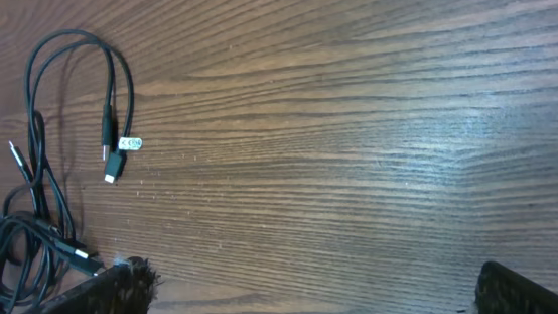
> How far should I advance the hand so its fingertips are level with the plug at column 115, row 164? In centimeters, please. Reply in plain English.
About 19cm, forward only.
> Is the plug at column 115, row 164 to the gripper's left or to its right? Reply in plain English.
Looks like left.
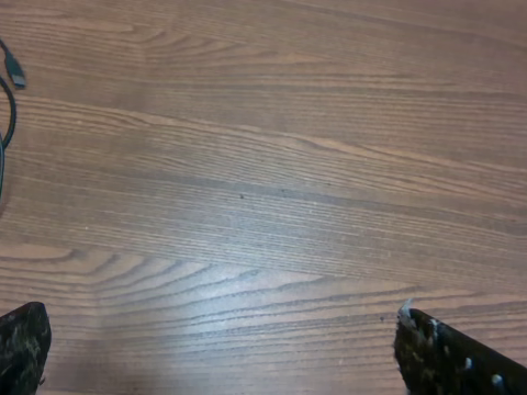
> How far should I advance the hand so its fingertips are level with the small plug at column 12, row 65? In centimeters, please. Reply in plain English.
About 34cm, forward only.
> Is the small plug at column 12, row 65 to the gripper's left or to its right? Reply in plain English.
Looks like left.
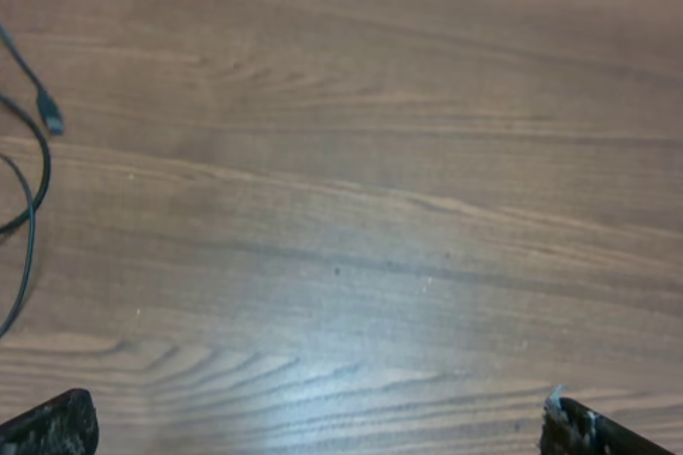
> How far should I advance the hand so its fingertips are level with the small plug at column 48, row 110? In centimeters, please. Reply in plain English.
About 34cm, forward only.
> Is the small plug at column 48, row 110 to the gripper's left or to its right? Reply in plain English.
Looks like left.
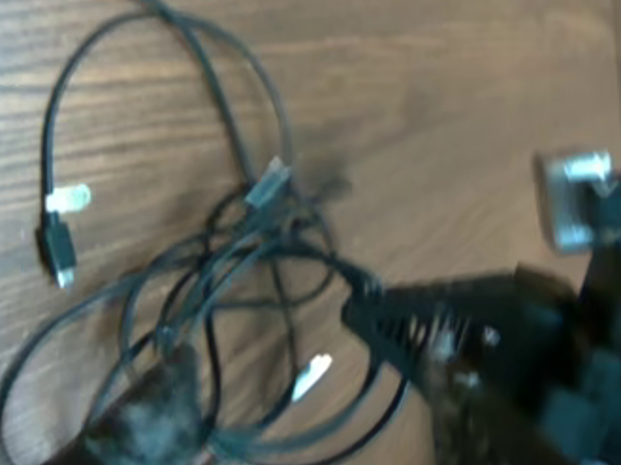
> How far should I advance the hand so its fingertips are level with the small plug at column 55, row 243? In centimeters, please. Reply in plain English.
About 15cm, forward only.
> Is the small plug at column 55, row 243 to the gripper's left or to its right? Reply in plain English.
Looks like left.
